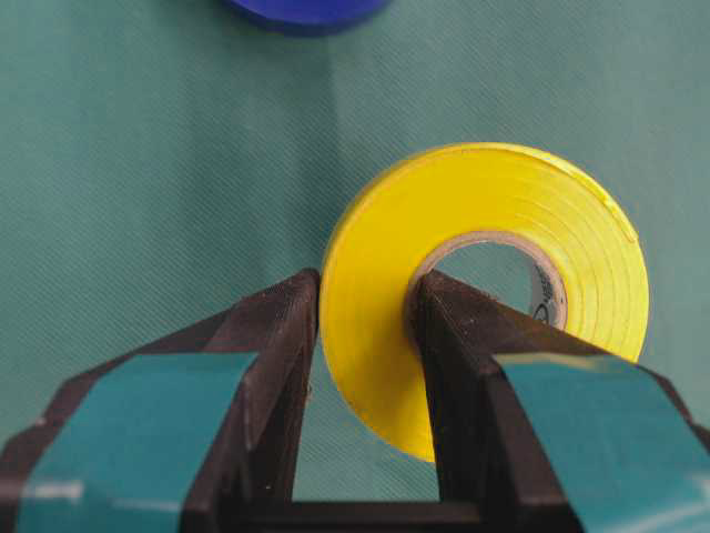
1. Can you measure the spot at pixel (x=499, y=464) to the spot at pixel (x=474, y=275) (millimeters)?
150mm.
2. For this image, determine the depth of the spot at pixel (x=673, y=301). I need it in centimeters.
22.9cm.
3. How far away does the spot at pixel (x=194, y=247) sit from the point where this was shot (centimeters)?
21.5cm.
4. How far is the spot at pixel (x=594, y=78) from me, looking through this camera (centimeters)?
22.1cm.
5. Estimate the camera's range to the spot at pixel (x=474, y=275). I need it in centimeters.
22.3cm.
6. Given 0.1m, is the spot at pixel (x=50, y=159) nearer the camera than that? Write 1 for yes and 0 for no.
0
